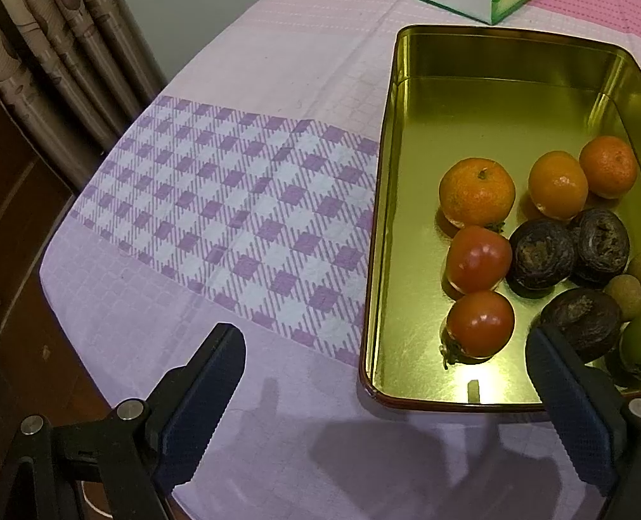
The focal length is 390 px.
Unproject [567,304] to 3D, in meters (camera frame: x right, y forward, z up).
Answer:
(0.113, 0.156, -0.023)

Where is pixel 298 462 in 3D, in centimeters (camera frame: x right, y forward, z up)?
(-1.4, 17.3, -9.9)

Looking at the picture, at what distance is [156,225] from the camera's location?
0.842 ft

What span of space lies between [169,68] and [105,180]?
2.858ft

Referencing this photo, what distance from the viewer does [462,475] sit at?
15.3 cm

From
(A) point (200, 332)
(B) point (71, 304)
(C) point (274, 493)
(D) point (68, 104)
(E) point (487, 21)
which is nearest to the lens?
(C) point (274, 493)

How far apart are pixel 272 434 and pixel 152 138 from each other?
0.250 metres

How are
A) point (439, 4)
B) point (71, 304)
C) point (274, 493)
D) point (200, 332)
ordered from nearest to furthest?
point (274, 493), point (200, 332), point (71, 304), point (439, 4)

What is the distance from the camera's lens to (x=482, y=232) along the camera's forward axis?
17.4cm

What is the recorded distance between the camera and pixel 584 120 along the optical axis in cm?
21.9

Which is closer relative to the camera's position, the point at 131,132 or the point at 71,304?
the point at 71,304

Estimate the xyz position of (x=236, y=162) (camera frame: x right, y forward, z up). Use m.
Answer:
(-0.060, 0.264, 0.067)

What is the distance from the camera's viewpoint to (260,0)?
0.382 m

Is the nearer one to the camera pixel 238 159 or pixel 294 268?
pixel 294 268

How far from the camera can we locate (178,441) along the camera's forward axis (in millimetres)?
76

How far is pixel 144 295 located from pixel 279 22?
0.293 meters

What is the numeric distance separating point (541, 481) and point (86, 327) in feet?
0.928

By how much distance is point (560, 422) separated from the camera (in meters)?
0.079

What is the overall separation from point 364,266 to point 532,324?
0.308ft

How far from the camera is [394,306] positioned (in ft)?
0.642

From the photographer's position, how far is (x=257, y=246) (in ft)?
0.752

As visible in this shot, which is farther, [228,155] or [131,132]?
[131,132]
